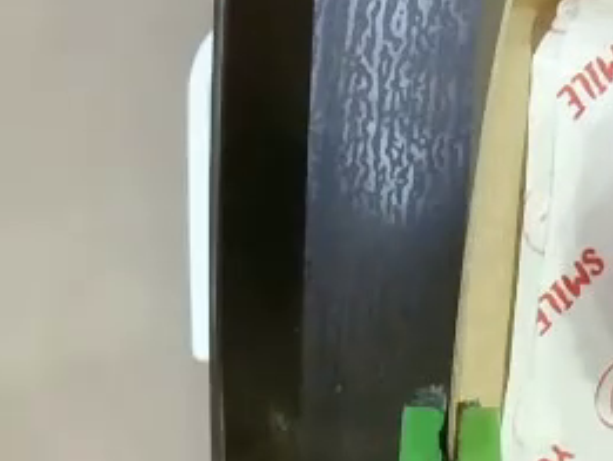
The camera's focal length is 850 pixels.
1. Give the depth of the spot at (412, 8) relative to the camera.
I'd say 0.399 meters.
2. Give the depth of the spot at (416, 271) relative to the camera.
I'd say 0.423 meters.
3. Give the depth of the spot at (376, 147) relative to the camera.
I'd say 0.415 meters.
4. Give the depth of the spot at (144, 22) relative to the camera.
I'd say 0.434 meters.
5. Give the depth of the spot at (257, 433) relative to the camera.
I'd say 0.446 meters.
